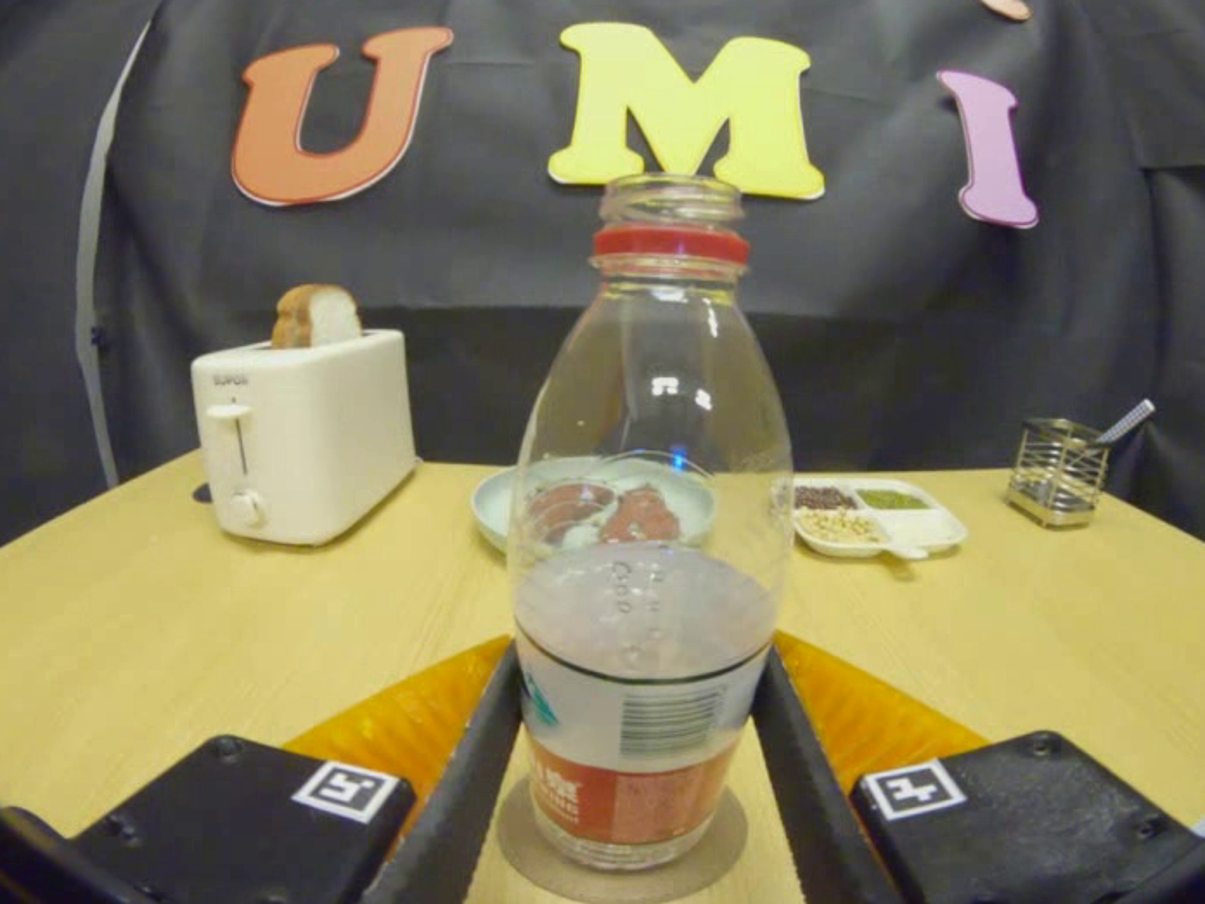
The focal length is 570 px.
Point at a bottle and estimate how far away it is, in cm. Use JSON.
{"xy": [653, 499], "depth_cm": 10.2}
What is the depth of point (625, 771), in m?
0.11
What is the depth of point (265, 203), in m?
0.57
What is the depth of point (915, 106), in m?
0.60
